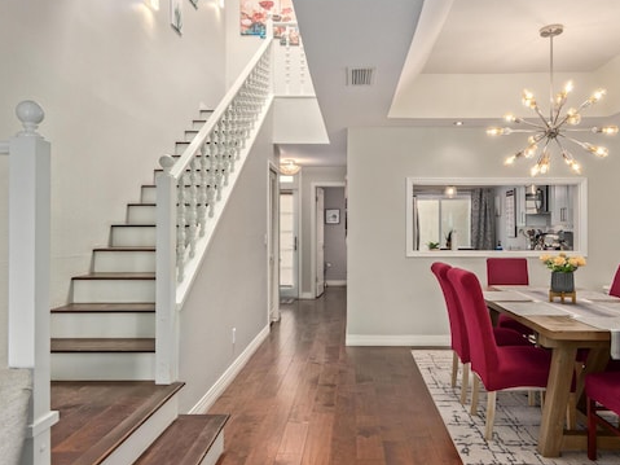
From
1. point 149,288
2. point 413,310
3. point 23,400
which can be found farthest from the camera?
point 413,310

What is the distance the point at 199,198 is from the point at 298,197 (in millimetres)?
5334

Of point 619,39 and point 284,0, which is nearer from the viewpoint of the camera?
point 619,39

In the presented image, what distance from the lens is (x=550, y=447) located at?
267 cm

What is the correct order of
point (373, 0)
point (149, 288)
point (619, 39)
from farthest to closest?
point (619, 39)
point (149, 288)
point (373, 0)

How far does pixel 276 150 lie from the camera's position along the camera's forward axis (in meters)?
6.78

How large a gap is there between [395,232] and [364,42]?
9.26 feet

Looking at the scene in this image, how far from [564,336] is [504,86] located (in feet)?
11.0

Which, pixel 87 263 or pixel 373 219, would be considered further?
pixel 373 219

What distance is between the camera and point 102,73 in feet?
12.3

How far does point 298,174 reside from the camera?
888 cm

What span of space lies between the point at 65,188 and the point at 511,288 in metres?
3.66

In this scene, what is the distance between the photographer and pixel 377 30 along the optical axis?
2831mm

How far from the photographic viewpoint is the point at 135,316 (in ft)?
9.80

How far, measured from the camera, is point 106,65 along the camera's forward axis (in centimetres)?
382

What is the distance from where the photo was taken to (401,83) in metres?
4.02

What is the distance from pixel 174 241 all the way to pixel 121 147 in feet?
5.20

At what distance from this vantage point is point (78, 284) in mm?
3328

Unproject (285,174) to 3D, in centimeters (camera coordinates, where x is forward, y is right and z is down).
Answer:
(782, -39, -96)

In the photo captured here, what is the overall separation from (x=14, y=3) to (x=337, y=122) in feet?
10.3

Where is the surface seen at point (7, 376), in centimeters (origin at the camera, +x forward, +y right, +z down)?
(145, -88, 42)

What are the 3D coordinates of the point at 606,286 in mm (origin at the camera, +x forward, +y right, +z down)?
(5200, 3358, 615)

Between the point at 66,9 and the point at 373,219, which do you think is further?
the point at 373,219
